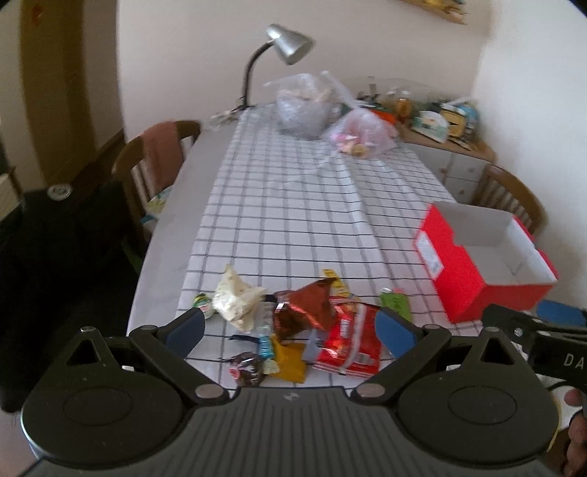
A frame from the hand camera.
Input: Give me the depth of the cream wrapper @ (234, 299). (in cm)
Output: 35.3 cm
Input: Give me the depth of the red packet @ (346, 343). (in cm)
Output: 31.0 cm
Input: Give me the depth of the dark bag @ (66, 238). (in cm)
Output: 51.5 cm
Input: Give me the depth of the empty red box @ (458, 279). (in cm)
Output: 38.3 cm
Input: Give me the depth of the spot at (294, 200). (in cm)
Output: 60.6 cm
